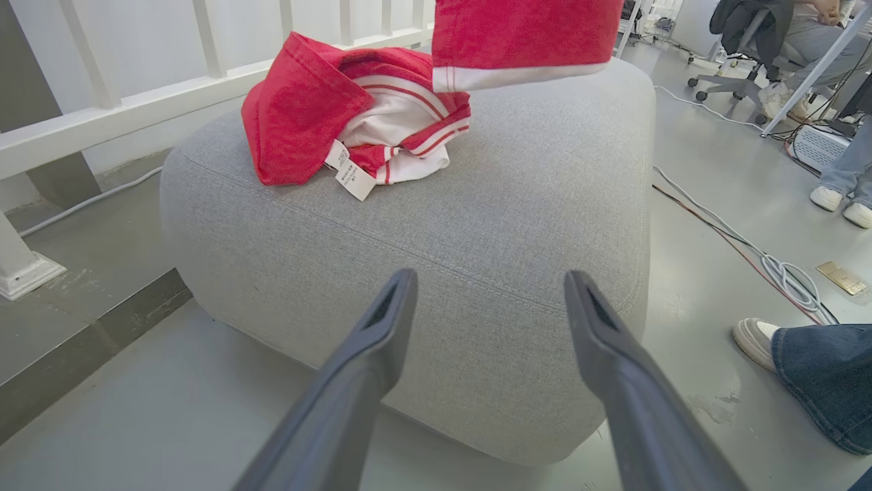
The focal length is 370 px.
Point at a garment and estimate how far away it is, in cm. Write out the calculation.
Pixel: (353, 95)
Opposite edges: (242, 109), (468, 107)
Size in pixels = √((468 - 242)² + (109 - 107)²) = 226 px
True size ≈ 21.0 cm
Distance from the camera = focal length · true size / size in pixels = 370 · 21.0 / 226 = 34.4 cm
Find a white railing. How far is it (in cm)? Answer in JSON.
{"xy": [114, 111], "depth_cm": 52.3}
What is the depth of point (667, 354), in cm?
71.7
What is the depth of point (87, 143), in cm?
50.2
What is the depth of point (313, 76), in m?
0.309
